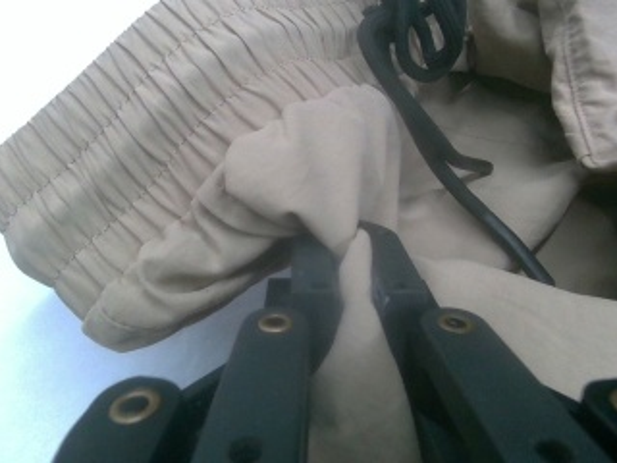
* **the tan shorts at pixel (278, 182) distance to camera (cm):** 8.5
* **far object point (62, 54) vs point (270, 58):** point (62, 54)
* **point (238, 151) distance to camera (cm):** 8.5
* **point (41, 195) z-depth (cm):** 9.1
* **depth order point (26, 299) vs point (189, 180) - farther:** point (26, 299)
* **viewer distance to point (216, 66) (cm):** 9.5
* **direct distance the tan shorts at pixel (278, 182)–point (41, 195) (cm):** 5.4
